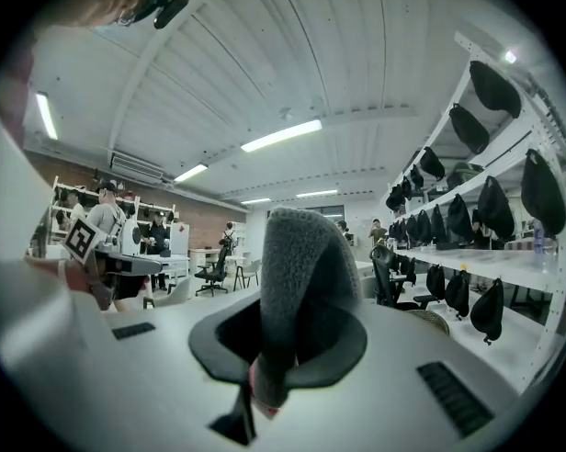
the surface at 199,160 or the surface at 284,130 nearer to camera surface at 284,130
Determine whether the surface at 299,111 is located at a distance greater than 2 feet from the camera. (yes/no) Yes.
what is the distance from camera to the surface at 194,182 minus the distance to the surface at 193,134
Answer in feet. 6.5
Need depth of the surface at 296,108 from the camera. Answer in feet. 5.0
Give me the range from the camera to the surface at 321,132. Answer in feet. 6.5
I'm wondering how far the surface at 299,111 is from the surface at 199,160. Answer in feet. 7.9
